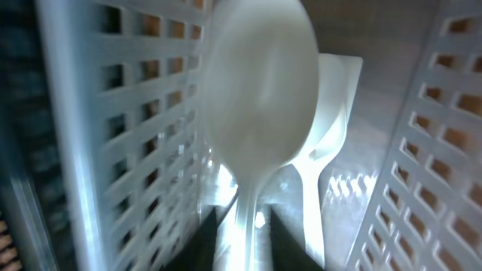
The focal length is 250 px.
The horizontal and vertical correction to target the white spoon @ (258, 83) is 10mm to the right and 42mm up.
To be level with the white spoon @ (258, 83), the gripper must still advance 57mm.
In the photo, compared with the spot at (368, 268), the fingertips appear higher.
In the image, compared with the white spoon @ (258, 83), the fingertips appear lower.
